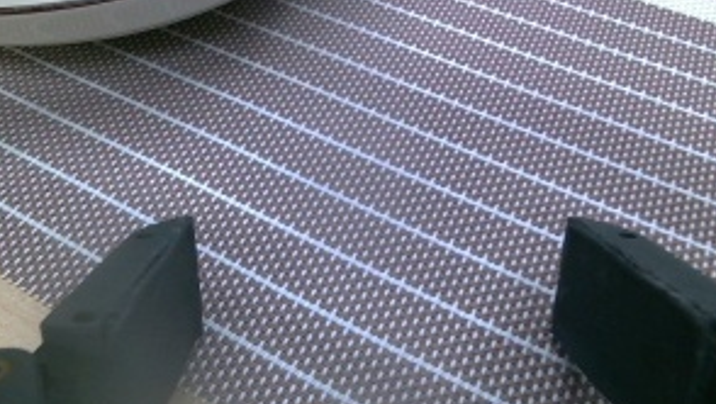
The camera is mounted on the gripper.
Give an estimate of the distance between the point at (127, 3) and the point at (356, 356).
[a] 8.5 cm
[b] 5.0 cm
[a]
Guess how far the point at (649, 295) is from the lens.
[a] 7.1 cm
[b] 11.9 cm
[a]
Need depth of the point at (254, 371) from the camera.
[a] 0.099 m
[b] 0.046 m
[a]
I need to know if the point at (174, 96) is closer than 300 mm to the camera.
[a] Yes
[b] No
[a]
